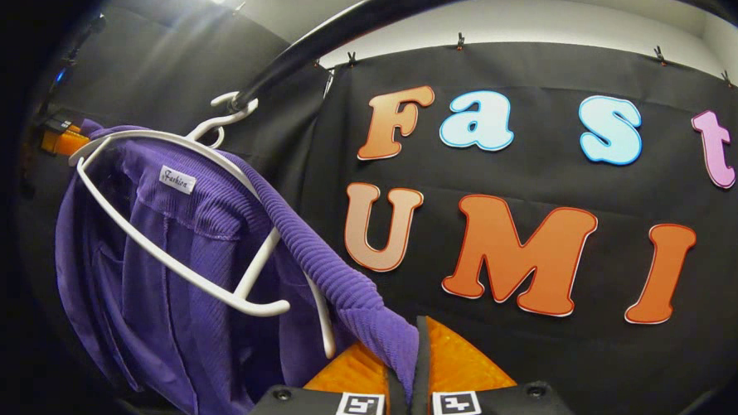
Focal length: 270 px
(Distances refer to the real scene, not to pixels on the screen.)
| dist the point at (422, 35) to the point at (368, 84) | 51 cm |
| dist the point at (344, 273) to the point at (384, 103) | 105 cm |
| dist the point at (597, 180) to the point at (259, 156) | 123 cm |
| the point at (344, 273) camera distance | 13 cm |
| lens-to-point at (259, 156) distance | 108 cm |
